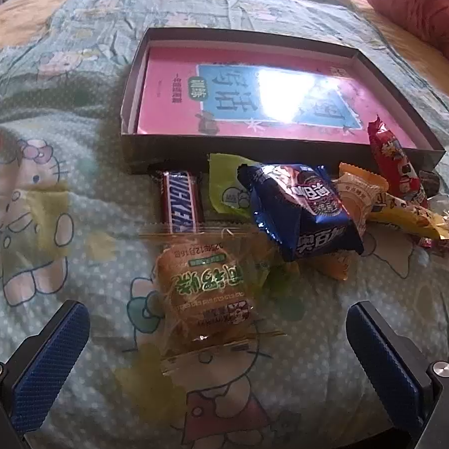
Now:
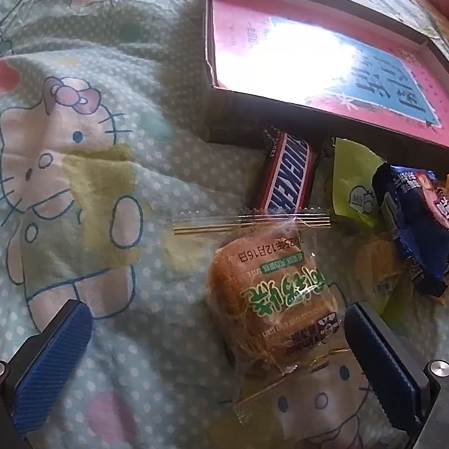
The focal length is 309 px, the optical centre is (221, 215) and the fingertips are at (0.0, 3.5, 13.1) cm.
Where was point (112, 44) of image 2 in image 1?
[69, 109]
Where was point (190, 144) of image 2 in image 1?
[110, 176]
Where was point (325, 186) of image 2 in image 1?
[210, 192]
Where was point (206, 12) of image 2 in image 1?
[129, 75]
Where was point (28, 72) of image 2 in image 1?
[6, 137]
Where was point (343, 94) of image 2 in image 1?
[252, 119]
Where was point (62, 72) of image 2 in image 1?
[28, 135]
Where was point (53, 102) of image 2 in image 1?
[21, 157]
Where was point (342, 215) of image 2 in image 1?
[222, 212]
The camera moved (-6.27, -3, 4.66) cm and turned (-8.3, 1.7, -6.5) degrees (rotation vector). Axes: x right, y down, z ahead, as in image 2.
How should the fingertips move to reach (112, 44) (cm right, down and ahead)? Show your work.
Match in image 1: (69, 109)
Lens distortion: too large to triangulate
Depth ≈ 20.1 cm
Right of the camera ≈ -8.4 cm
Down from the camera ≈ -13.2 cm
From the fingertips = (right, down, depth) − fingertips = (-8.4, -13.2, 20.1) − (0.0, 3.5, 13.1) = (-8.4, -16.7, 7.0) cm
Is that point where the fingertips would close? no
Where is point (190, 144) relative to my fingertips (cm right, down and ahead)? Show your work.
Match in image 1: (110, 176)
Lens distortion: too large to triangulate
Depth ≈ 15.4 cm
Right of the camera = (x − centre x) × depth ÷ focal length = (190 − 221) × 15.4 ÷ 309 = -1.5 cm
Down from the camera = (y − centre y) × depth ÷ focal length = (144 − 215) × 15.4 ÷ 309 = -3.5 cm
From the fingertips = (right, down, depth) − fingertips = (-1.5, -3.5, 15.4) − (0.0, 3.5, 13.1) = (-1.5, -7.0, 2.3) cm
Is that point where the fingertips would close? no
